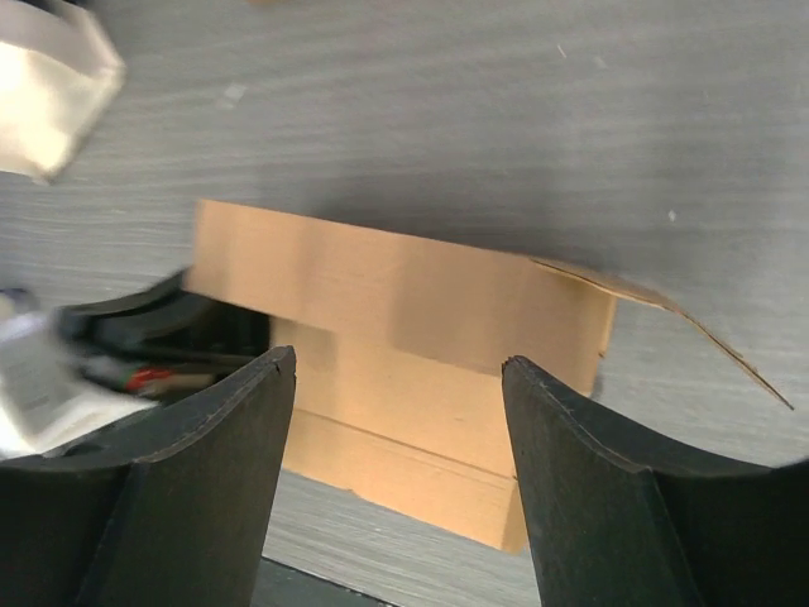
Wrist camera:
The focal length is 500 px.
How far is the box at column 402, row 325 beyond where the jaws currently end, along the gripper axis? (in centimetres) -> approx. 4.8 cm
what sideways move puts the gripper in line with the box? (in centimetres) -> 0.1 cm right
